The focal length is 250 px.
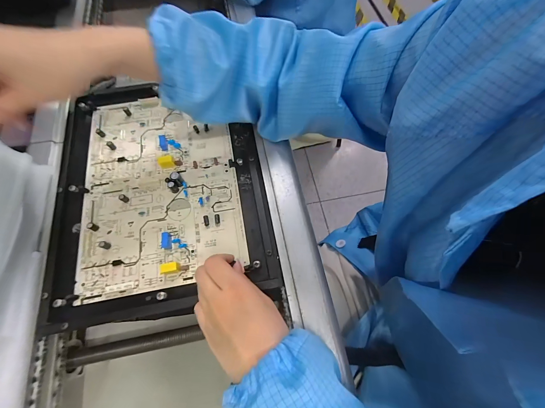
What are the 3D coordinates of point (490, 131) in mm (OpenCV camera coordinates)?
(142, -48, 165)

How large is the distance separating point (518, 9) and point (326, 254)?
412 millimetres

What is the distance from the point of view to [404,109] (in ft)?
0.653

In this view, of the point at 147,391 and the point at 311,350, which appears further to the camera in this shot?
the point at 147,391

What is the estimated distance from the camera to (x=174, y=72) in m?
0.244

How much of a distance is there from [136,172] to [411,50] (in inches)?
13.34

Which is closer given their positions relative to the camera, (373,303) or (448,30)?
(448,30)

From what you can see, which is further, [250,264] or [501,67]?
[250,264]

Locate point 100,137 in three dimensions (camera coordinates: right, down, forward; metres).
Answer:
(-0.247, -0.096, 0.362)

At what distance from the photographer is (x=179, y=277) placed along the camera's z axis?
0.951 ft

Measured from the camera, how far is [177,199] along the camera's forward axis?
32.9cm

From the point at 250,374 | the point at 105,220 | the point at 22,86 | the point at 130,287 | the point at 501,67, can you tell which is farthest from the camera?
the point at 105,220

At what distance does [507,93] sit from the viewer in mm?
149

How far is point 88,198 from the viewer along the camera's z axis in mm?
326

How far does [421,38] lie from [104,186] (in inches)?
14.96

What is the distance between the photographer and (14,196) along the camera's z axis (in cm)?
27.5

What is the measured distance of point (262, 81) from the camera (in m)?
0.272

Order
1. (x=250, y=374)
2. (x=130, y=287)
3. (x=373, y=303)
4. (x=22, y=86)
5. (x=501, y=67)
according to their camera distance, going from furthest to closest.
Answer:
(x=373, y=303) → (x=130, y=287) → (x=22, y=86) → (x=250, y=374) → (x=501, y=67)

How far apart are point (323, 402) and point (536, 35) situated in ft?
0.842

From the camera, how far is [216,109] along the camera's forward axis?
285 mm

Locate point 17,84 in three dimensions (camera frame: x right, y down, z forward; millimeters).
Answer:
(-213, -100, 211)

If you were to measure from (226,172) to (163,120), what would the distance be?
0.134 meters

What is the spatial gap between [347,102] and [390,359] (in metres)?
0.363
